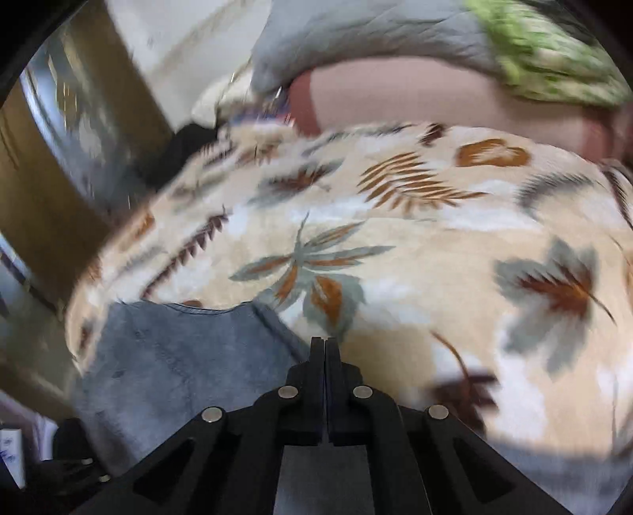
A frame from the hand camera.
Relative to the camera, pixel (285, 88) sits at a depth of 49 centimetres.
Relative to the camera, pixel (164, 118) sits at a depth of 87 centimetres.
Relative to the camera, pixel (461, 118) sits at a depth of 34 centimetres.
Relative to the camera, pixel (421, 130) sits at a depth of 38 centimetres.
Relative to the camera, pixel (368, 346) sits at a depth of 18 centimetres.
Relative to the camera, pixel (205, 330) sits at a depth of 20 centimetres.
